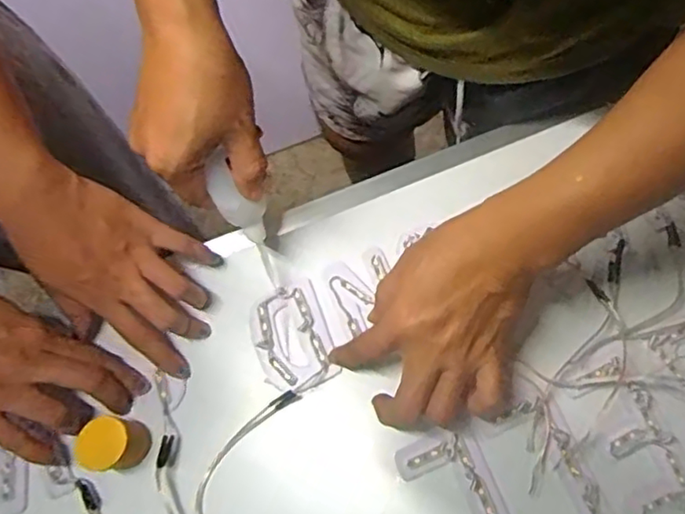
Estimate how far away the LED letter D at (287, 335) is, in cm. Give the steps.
Edges: (279, 289), (312, 386)
Actual size ≈ 7.9 cm
Size in pixels = √((312 − 279)² + (386 − 289)²) = 102 px
Focal length ≈ 610 px
Depth = focal length × actual size / size in pixels = 610 × 7.9 / 102 = 47.2 cm
